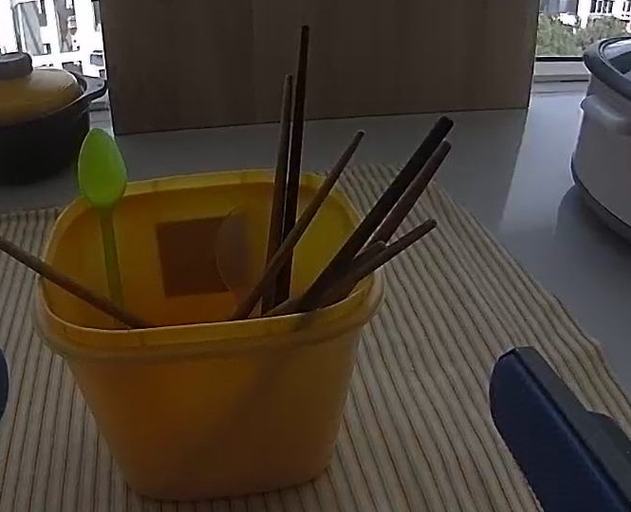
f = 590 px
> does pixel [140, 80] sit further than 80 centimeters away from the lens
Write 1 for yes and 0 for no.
0
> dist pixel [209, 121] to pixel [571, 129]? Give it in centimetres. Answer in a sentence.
That's roughly 47.1 centimeters.
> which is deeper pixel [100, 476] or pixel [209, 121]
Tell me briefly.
Looks like pixel [209, 121].
